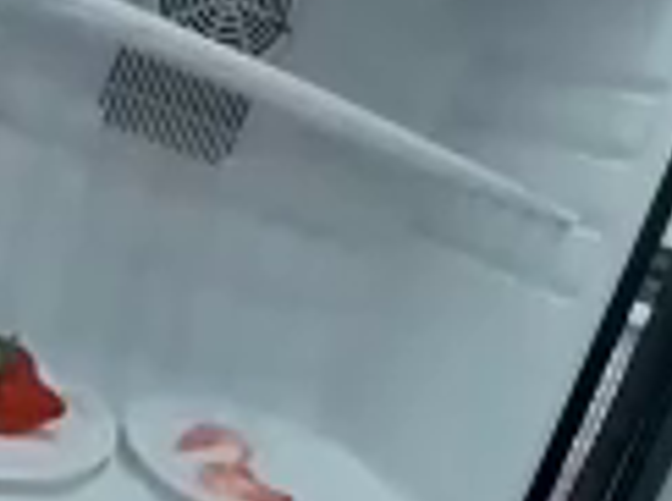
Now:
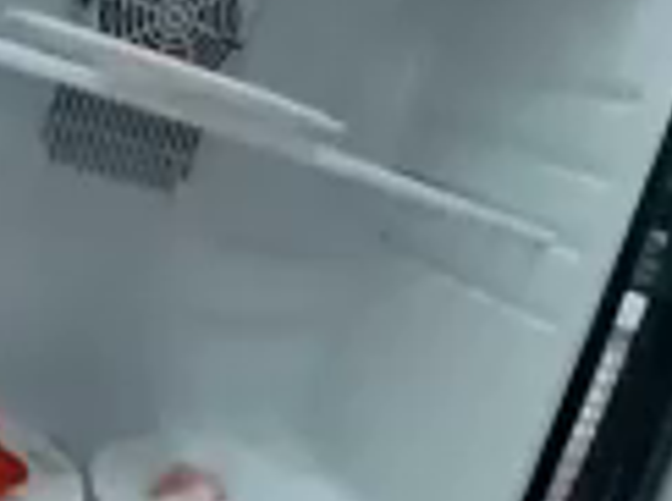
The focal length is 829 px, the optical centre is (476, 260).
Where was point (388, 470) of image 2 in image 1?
[407, 442]
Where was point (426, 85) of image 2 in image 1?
[462, 77]
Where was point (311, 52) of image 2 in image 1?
[353, 41]
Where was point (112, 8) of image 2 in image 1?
out of view
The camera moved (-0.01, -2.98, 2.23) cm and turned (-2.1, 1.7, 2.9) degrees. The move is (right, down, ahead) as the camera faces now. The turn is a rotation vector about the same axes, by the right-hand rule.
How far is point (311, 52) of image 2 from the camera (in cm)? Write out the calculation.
In image 1: (353, 41)
Lens distortion: small
With the camera's turn undone = (353, 41) rotated by (2.1, -1.7, -2.9) degrees = (314, 14)
Shift in y = 14 - 52 = -38 px
Pixels from centre = 14 - 260 = -246 px
Depth = (focal length × move down - pixels from centre × move ahead) / shift = (829 × (-2.98) - (-246) × 2.23) / (-38) = (-2470.42 - (-548.58)) / (-38) = -1921.84 / (-38) = 50.6 cm
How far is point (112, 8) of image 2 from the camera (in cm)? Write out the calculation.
In image 1: out of view, so can't triangulate
Depth ≈ 42.0 cm
